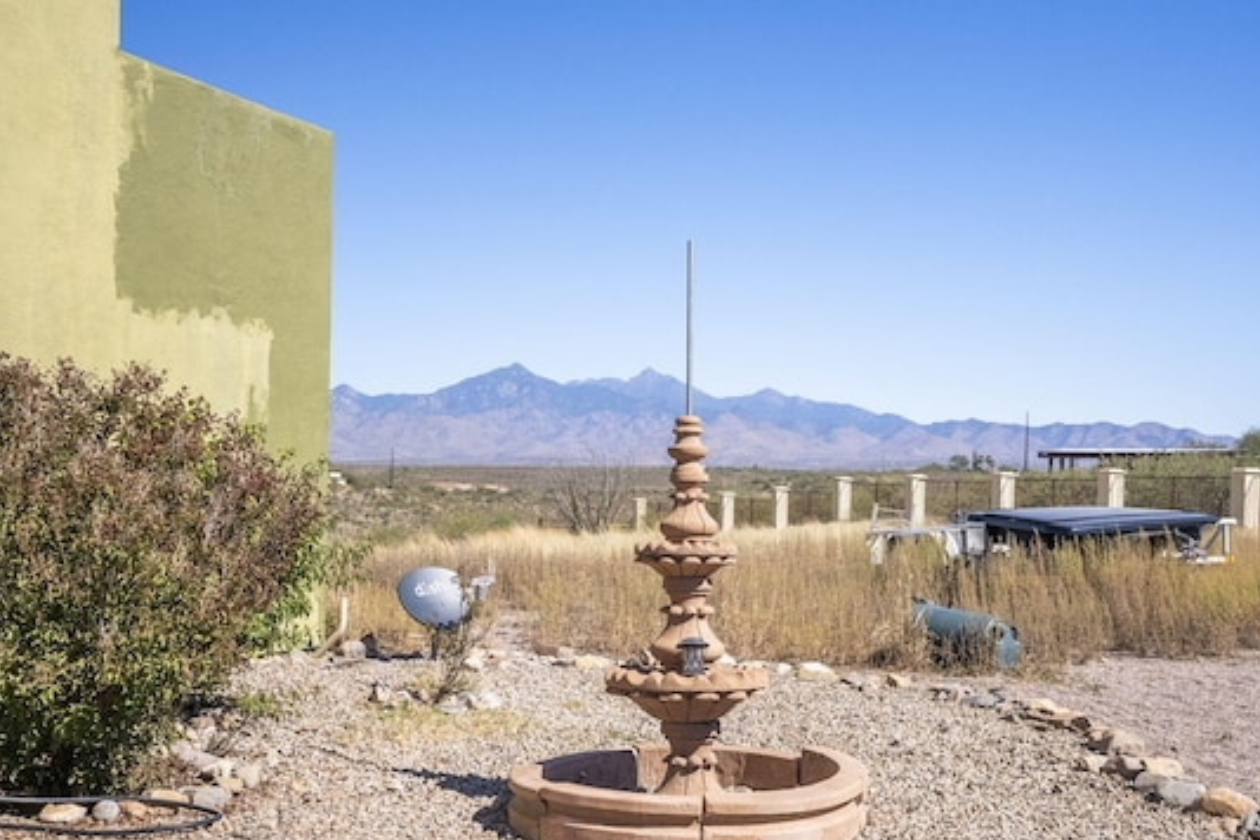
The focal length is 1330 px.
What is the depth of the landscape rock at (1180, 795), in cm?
682.4
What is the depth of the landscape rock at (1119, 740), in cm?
841.0
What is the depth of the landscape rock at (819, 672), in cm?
1109.0
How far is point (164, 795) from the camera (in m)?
6.227
